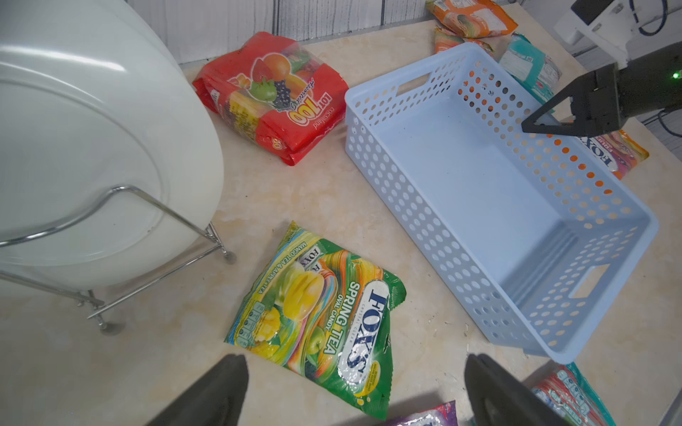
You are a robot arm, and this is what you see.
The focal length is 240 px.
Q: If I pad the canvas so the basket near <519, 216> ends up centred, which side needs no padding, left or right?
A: Left
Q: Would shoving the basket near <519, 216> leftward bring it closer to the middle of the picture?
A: Yes
